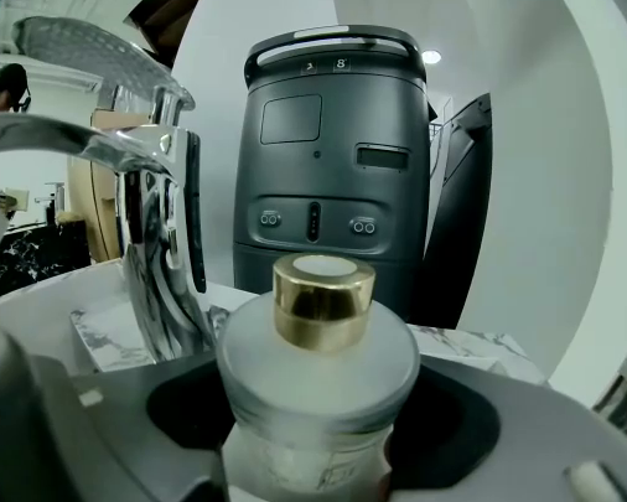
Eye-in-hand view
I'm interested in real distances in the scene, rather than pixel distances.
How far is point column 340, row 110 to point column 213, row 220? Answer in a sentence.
I get 53.6 cm.
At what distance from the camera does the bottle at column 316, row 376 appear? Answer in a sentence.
The bottle at column 316, row 376 sits about 3.9 cm away.
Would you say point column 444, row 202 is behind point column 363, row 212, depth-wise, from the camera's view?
Yep.
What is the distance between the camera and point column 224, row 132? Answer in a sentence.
It's roughly 60.6 cm from the lens.
